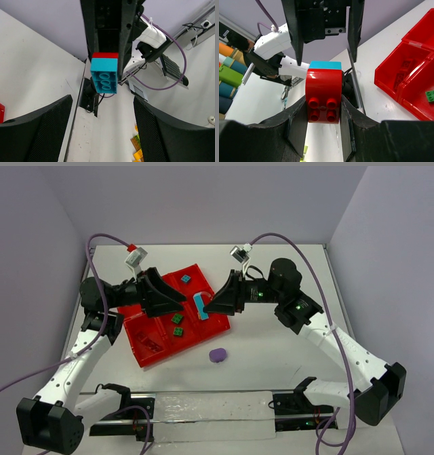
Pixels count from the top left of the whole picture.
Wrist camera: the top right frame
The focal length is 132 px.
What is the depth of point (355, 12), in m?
0.176
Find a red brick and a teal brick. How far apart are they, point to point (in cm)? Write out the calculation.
Red brick: at (323, 88), depth ≈ 11.7 cm
Teal brick: at (326, 65), depth ≈ 13.2 cm
Difference in the image plane ≈ 2.2 cm
Depth difference = 13.2 − 11.7 = 1.5 cm
Straight-line distance = √(difference in the image plane² + depth difference²) = √(2.2² + 1.5²) = 2.7 cm
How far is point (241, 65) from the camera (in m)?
2.406
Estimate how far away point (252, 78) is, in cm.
233.9
